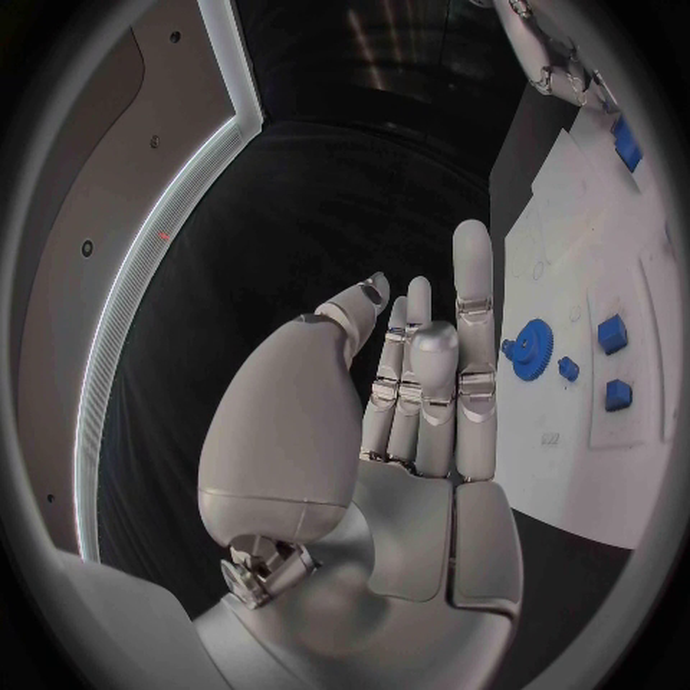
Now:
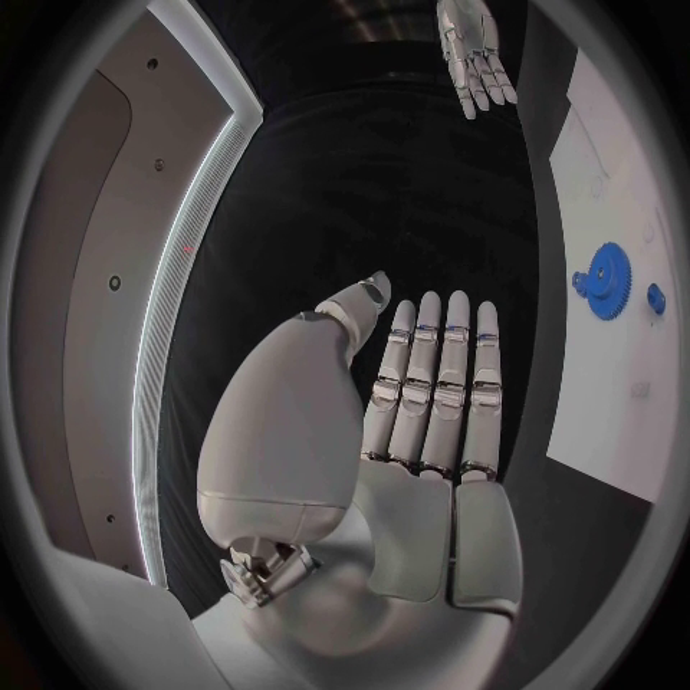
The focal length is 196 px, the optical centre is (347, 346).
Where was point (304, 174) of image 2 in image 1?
[288, 197]
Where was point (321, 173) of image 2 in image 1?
[304, 201]
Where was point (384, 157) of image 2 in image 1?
[364, 202]
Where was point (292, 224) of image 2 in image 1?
[269, 243]
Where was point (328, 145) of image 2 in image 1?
[316, 176]
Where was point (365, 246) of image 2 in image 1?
[333, 281]
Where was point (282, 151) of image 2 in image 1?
[272, 168]
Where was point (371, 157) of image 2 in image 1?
[353, 199]
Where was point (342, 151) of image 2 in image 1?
[328, 186]
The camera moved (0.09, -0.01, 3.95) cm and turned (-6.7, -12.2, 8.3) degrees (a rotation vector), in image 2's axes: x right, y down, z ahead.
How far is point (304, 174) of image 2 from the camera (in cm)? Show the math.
In image 1: (288, 197)
Lens distortion: too large to triangulate
Depth by eye ≈ 75.3 cm
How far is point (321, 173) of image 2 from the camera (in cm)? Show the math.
In image 1: (304, 201)
Lens distortion: too large to triangulate
Depth by eye ≈ 71.4 cm
